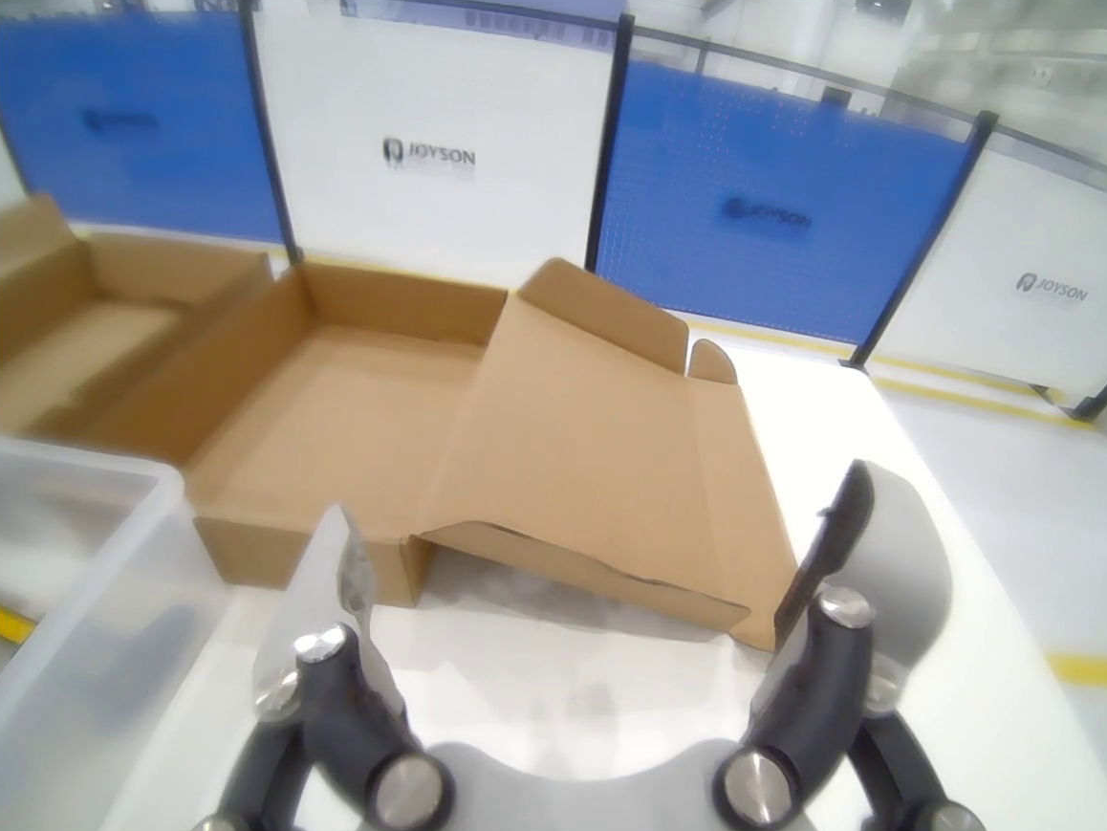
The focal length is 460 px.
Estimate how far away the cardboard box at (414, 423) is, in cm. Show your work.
Real size ~ 49.0 cm
Edge pixels: (133, 390), (764, 466)
Apparent size = sqrt((764 - 133)**2 + (466 - 390)**2) = 636 px
Depth = focal length * real size / apparent size = 460 * 49.0 / 636 = 35.4 cm
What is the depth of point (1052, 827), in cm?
24.0
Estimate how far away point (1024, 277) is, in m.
2.205
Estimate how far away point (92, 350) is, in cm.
40.9
